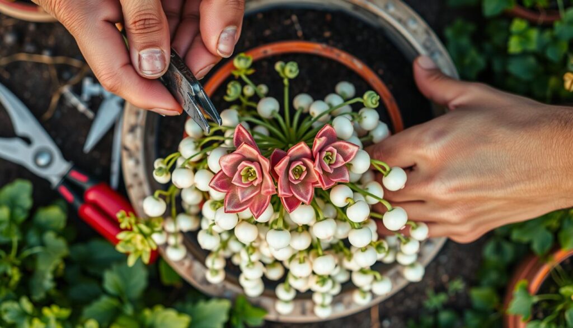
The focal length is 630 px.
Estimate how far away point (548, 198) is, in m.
0.428
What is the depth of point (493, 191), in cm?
42.3
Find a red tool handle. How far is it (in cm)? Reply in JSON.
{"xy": [109, 210], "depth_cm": 50.4}
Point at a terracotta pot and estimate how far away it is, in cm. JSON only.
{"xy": [322, 52], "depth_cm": 46.5}
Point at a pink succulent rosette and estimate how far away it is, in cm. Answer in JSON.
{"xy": [244, 176], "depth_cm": 32.8}
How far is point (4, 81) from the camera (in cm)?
58.1
